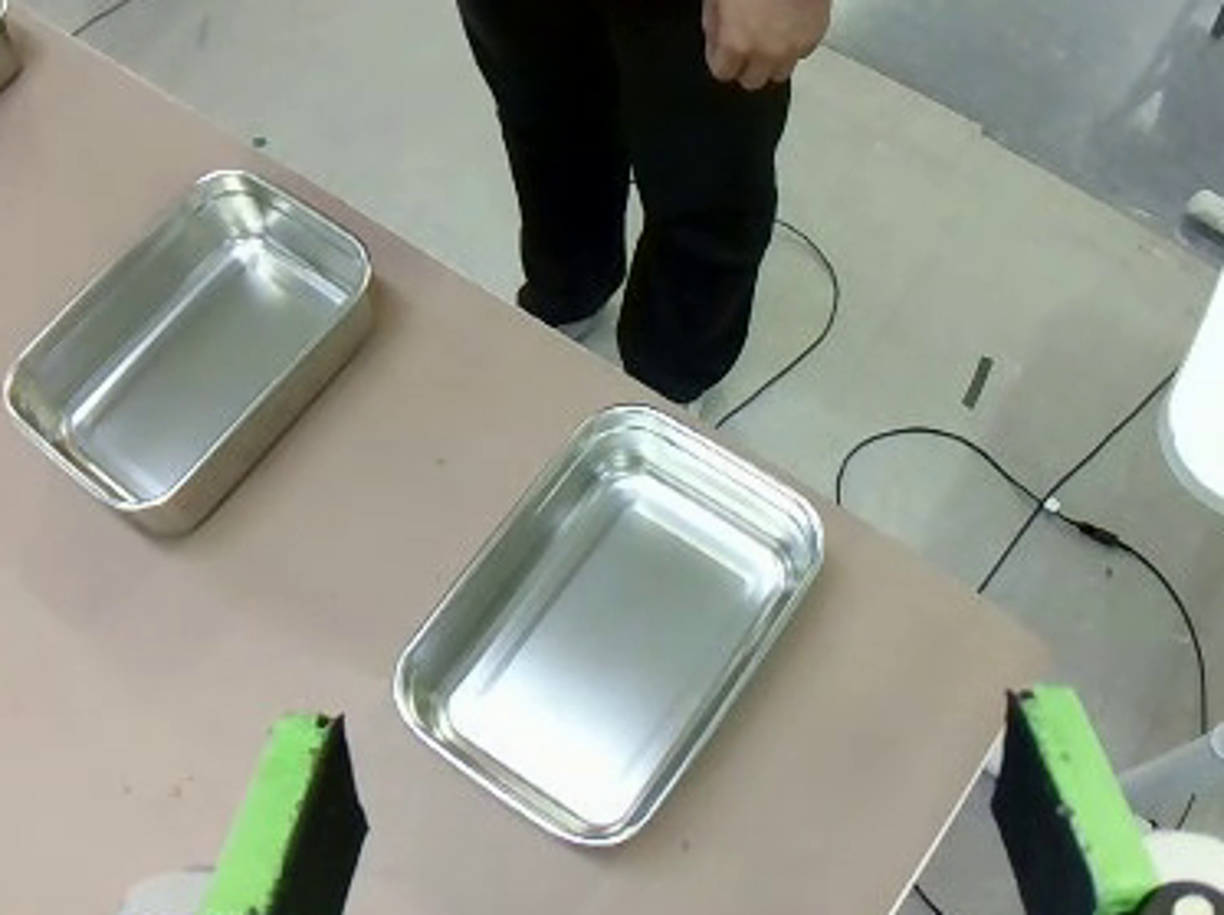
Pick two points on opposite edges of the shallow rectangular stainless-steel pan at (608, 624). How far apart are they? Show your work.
True span ≈ 18.9 cm
Edges: (490, 785), (731, 454)
Span in the image = √((731 - 490)² + (785 - 454)²) = 409 px
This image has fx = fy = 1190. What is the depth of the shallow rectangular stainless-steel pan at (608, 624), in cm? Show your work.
Depth = focal length × true span / span in the image = 1190 × 18.9 / 409 = 55.0 cm
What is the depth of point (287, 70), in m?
1.93
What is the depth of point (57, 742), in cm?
52.3
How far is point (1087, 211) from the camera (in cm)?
177.7
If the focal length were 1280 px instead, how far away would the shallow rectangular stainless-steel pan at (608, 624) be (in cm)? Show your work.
Depth = focal length × true span / span in the image = 1280 × 18.9 / 409 = 59.1 cm
